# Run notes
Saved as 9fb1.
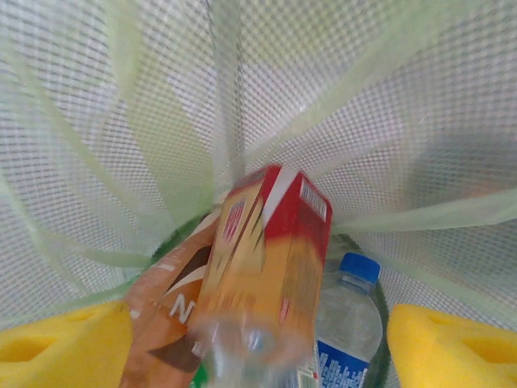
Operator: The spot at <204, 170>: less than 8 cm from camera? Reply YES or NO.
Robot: NO
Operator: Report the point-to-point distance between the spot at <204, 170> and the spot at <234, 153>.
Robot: Best guess: 2.1 cm.
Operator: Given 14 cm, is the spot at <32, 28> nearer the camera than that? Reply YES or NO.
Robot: YES
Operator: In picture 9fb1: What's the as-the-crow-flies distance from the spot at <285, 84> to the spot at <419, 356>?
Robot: ~10.2 cm
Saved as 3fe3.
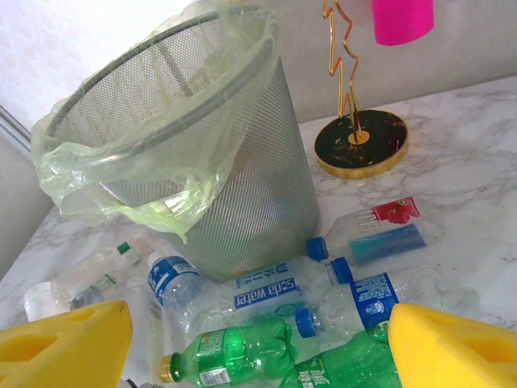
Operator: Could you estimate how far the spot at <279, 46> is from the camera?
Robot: The spot at <279, 46> sits about 27.0 cm away.
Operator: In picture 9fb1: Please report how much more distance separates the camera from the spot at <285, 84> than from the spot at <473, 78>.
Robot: Estimated 3.4 cm.
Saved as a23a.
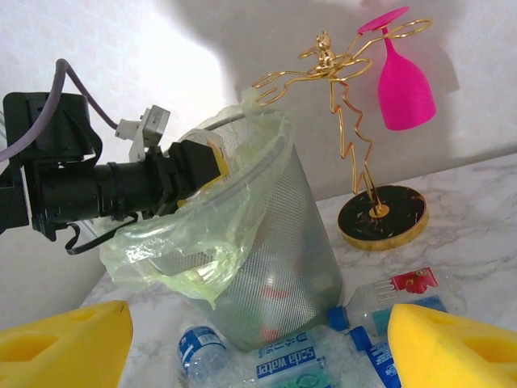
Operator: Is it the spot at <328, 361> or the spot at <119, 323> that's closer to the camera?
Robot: The spot at <119, 323>, by the look of it.
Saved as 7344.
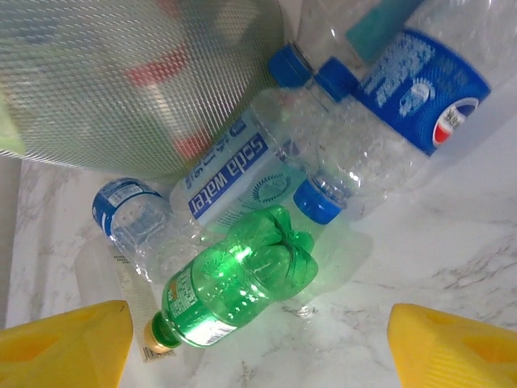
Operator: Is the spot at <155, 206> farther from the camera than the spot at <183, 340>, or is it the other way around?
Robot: The spot at <155, 206> is further away.
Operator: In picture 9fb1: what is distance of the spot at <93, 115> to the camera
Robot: 10.6 cm, roughly.
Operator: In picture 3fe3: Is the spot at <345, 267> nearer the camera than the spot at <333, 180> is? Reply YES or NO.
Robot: YES
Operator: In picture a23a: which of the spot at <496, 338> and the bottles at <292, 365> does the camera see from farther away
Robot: The bottles at <292, 365>.
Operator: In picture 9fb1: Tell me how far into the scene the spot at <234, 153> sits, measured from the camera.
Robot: It's 18.2 cm away.
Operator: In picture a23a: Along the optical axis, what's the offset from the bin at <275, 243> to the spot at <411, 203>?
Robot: 20.0 cm farther.
